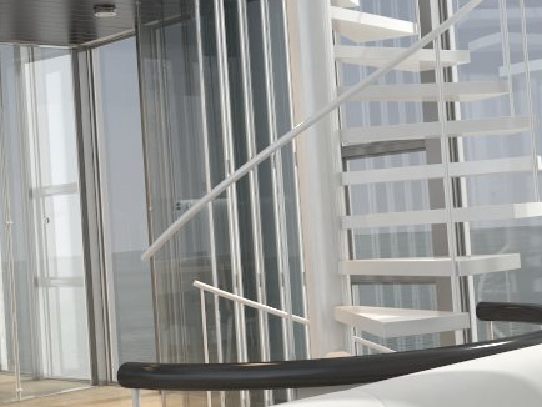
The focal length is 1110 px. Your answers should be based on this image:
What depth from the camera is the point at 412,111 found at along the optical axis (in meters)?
6.40

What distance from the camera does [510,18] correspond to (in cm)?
585

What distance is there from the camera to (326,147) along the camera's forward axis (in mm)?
4975

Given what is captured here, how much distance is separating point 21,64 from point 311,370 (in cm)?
532

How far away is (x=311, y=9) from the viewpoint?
196 inches

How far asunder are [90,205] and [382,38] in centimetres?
369

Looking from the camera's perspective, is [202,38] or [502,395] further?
[202,38]

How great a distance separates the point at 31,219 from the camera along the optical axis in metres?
8.54

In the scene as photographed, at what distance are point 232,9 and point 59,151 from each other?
9.07ft

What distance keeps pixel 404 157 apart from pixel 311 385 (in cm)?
276

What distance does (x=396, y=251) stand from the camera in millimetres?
6542

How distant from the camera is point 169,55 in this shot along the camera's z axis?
6.50 m

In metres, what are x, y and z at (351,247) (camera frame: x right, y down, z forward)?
(0.50, 0.27, 6.82)

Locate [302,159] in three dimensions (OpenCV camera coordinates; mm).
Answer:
(145, -201, 5010)

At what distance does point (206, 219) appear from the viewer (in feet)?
20.5

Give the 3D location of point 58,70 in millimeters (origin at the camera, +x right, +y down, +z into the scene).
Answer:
(-1665, -1045, 8783)

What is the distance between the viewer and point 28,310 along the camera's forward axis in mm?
8466

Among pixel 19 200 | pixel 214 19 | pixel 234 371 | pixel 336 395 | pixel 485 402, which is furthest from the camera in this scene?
pixel 19 200

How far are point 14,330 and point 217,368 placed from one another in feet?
15.3

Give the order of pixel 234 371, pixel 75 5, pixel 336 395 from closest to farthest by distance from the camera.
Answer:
pixel 336 395 < pixel 234 371 < pixel 75 5

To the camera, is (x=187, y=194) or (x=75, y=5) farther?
(x=75, y=5)

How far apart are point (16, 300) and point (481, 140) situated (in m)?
4.00
